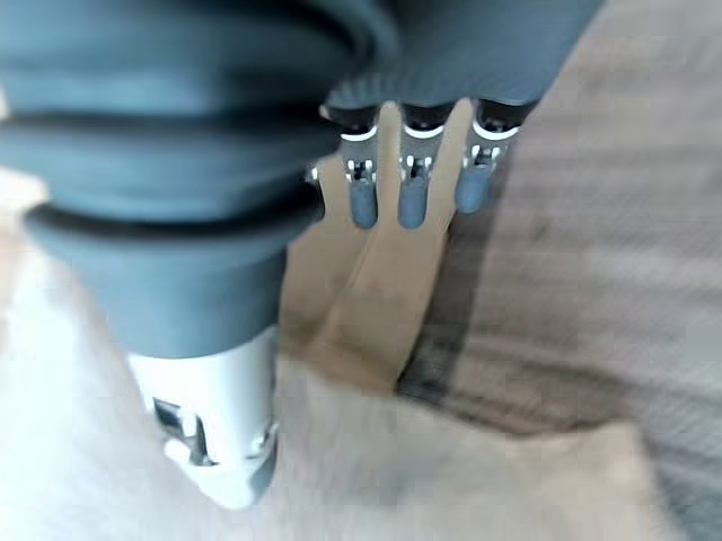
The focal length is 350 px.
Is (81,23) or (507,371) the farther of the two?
(507,371)

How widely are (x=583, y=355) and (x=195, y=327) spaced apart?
1.193ft

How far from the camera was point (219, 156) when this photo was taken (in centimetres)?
4.5

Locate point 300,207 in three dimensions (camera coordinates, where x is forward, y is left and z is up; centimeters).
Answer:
(6.2, 0.8, 1.4)

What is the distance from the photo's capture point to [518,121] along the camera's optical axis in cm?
13.1

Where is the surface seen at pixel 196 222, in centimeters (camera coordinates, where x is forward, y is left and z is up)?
(5.0, 2.1, 0.9)

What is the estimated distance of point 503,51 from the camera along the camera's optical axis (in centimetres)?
6.9

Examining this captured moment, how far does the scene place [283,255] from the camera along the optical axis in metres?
0.068

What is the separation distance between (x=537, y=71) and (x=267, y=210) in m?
0.068

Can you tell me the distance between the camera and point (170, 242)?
0.049 meters

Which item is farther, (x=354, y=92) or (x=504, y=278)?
(x=504, y=278)

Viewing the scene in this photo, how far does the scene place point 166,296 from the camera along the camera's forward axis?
0.055 m

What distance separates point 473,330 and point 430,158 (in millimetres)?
264

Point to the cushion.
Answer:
(474, 475)

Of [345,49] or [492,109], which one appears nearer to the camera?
[345,49]

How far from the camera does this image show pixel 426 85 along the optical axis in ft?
0.255

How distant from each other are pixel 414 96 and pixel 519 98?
2.7cm

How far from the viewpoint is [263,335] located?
0.072 metres
